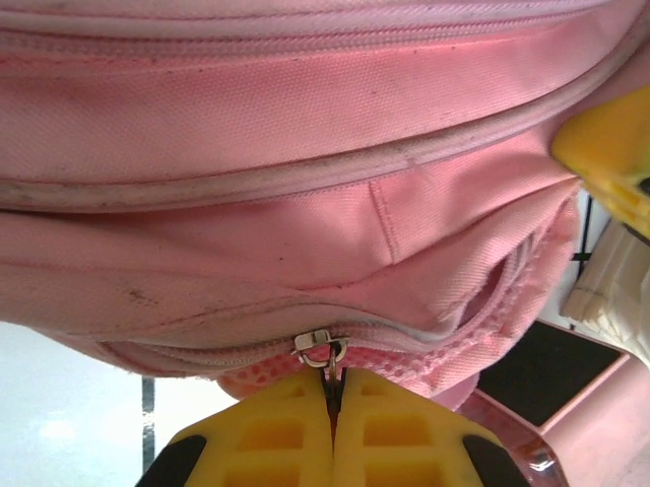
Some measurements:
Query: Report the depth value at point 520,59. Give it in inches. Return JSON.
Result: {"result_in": 4.5}
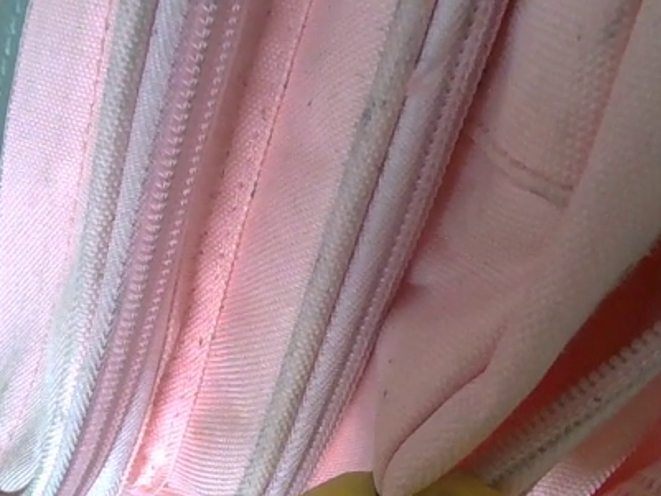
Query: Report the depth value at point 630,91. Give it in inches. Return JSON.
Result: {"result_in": 2.7}
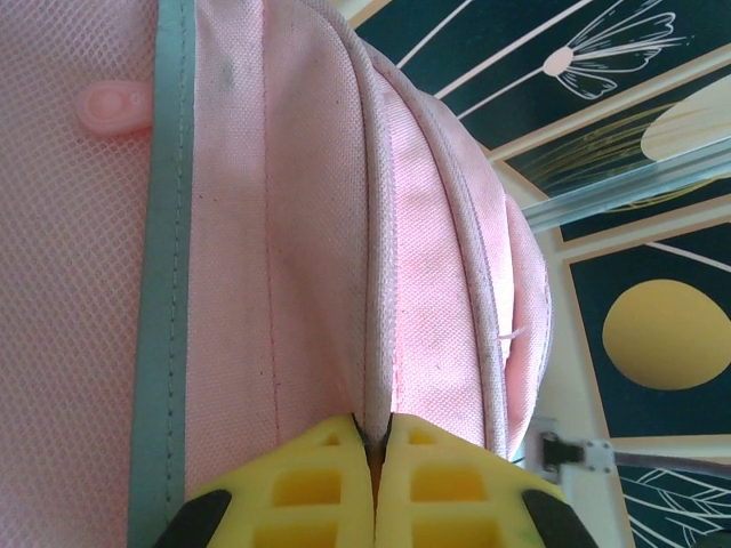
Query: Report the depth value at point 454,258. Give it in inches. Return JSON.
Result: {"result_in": 4.9}
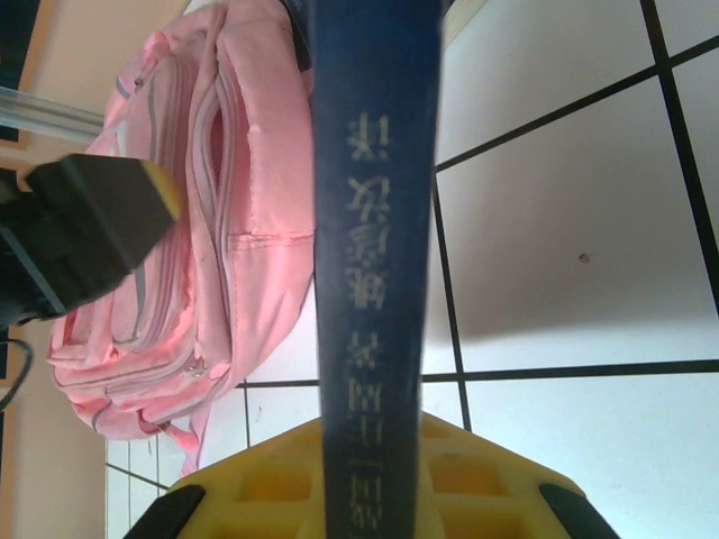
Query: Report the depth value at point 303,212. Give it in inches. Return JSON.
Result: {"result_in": 10.2}
